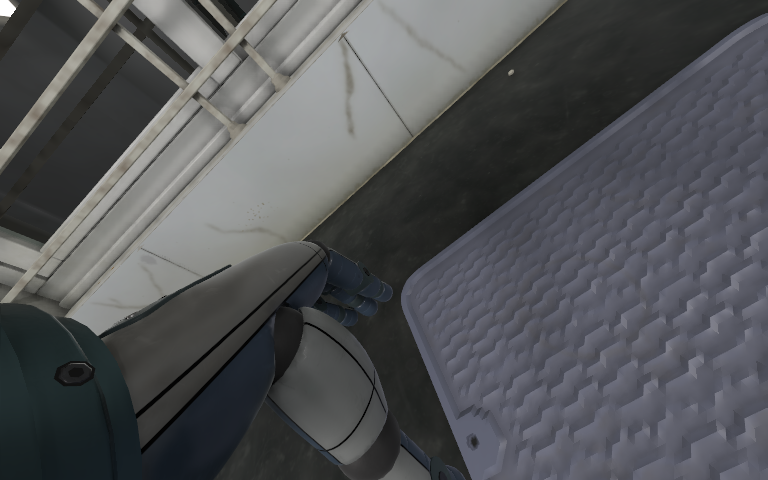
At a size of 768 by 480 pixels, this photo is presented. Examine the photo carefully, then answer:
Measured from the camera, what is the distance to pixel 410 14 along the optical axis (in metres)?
0.377

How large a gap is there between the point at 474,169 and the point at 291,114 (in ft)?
0.894

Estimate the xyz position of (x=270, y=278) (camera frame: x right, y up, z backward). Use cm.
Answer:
(-3.5, -1.2, -8.4)

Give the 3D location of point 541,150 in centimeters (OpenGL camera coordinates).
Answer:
(16.7, 9.5, -29.1)

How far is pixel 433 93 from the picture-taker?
0.444m

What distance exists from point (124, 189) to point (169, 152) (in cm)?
11.8

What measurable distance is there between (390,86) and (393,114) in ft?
0.133

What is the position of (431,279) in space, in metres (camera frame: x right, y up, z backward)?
(0.049, -0.040, -0.282)

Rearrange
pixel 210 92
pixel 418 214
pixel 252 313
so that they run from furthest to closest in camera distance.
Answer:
pixel 210 92
pixel 418 214
pixel 252 313

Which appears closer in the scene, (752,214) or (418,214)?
(752,214)

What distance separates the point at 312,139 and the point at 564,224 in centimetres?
36.0

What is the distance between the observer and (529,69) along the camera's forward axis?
0.384 metres

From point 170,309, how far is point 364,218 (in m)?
0.371

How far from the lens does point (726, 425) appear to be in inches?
5.09

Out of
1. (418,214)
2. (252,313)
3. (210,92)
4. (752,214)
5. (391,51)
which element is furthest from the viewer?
(210,92)

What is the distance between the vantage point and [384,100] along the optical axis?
1.408 ft

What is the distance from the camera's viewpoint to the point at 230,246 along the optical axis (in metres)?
0.488

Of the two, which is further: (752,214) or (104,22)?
(104,22)

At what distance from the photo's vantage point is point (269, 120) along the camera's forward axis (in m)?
0.398

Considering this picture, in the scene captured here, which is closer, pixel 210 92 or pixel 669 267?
pixel 669 267

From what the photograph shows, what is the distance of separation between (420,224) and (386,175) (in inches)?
6.16

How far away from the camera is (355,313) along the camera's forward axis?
0.682 feet

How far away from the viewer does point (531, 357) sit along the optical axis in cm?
19.1
